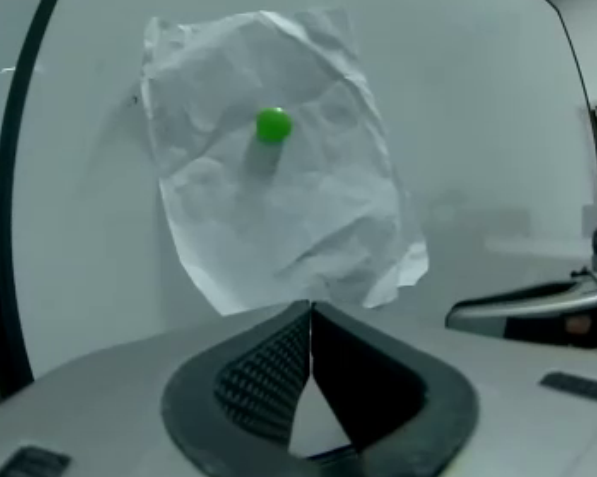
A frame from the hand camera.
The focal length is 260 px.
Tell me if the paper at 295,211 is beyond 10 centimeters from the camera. yep
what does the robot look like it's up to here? It looks like the gripper is lined up to pick up the small round object.
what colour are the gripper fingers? The gripper fingers are black.
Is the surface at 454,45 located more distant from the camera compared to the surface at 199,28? yep
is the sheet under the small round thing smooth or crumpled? crumpled and creased
